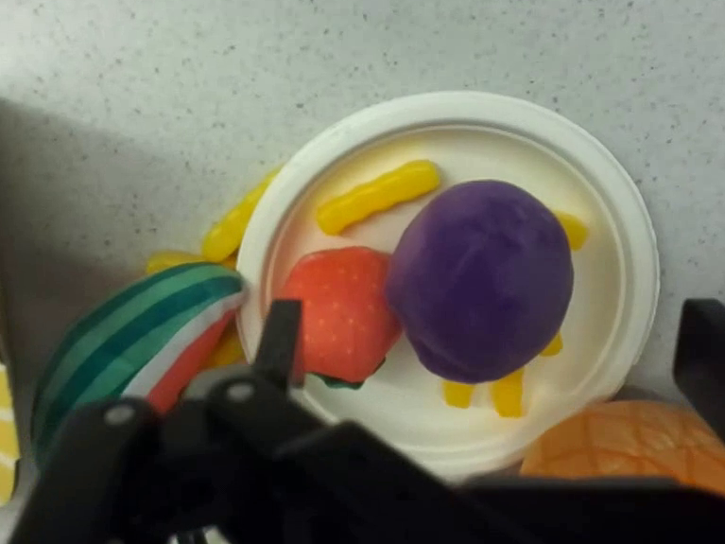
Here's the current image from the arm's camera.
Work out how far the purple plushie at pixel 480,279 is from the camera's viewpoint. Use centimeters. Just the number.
21.5
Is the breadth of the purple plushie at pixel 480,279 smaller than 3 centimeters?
no
